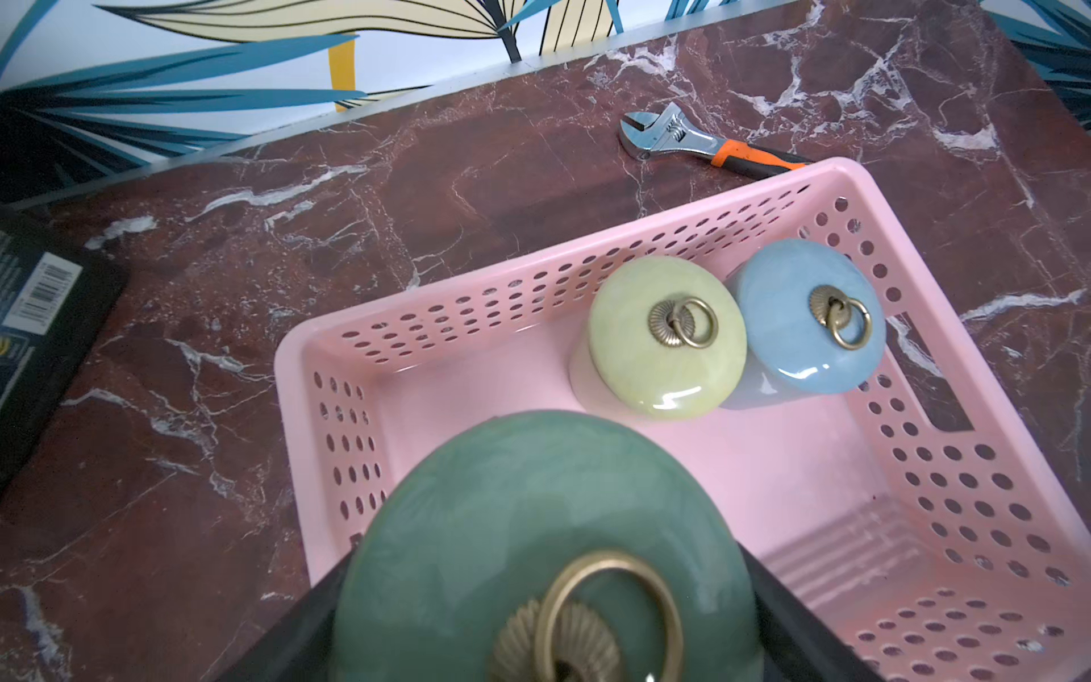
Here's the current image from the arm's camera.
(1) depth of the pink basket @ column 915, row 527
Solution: 252 mm
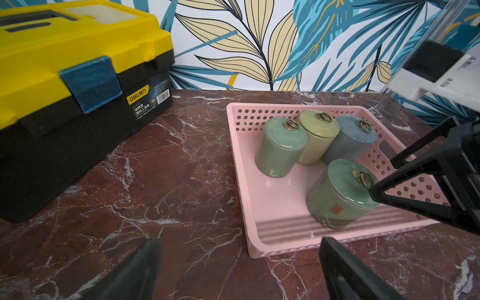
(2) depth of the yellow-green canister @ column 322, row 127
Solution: 314 mm
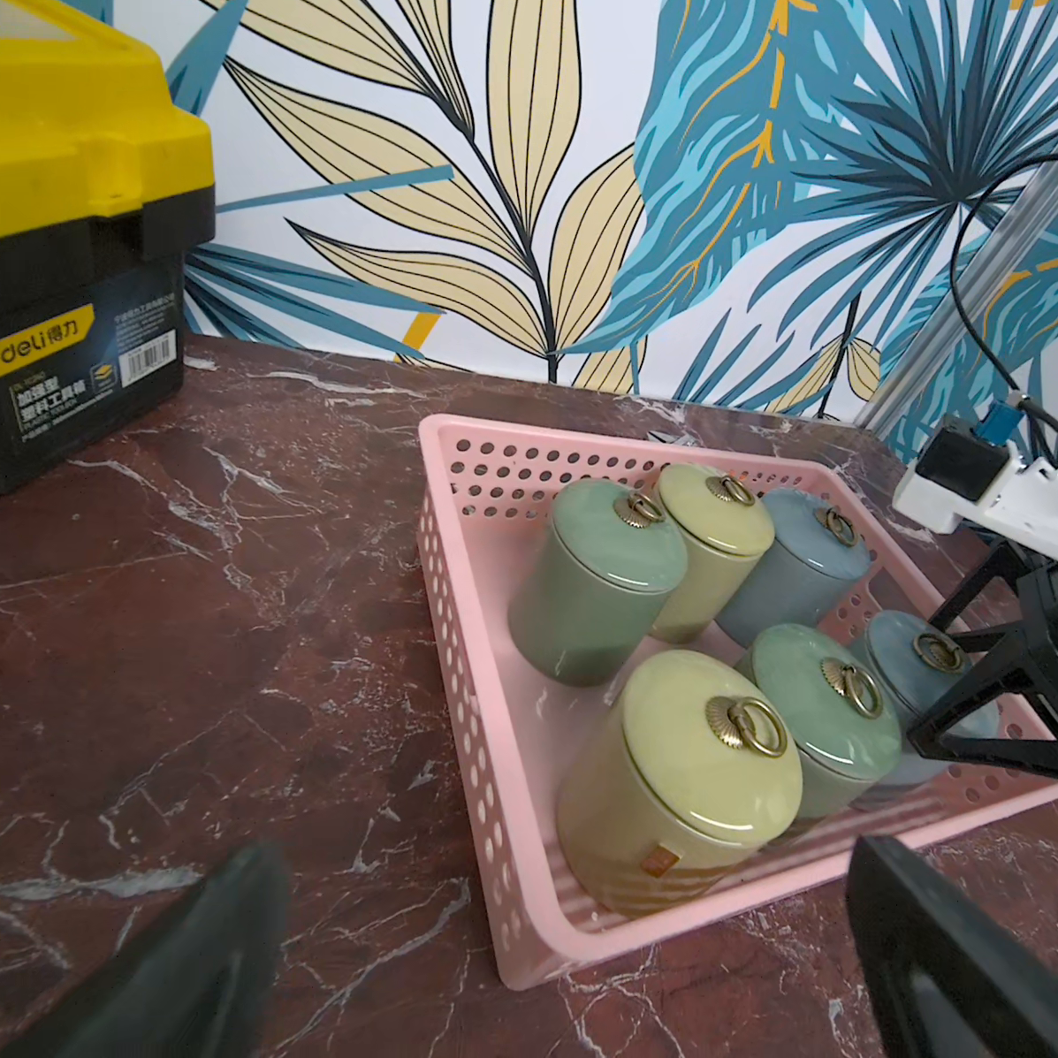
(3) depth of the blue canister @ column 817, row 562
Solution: 372 mm
